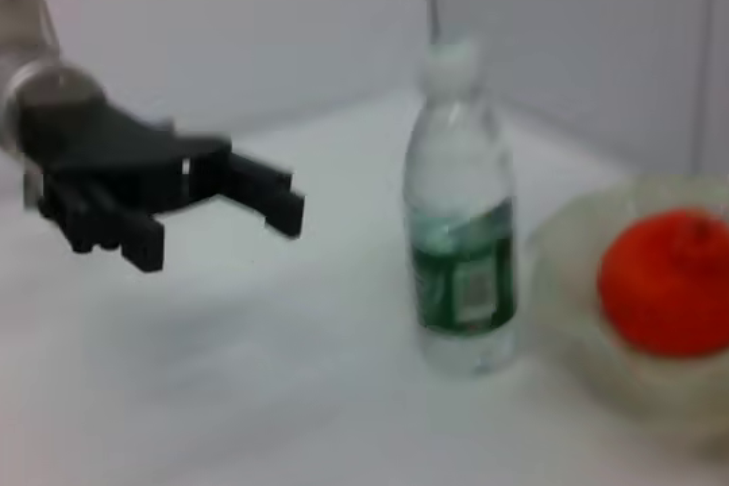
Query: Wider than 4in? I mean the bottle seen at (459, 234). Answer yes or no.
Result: No
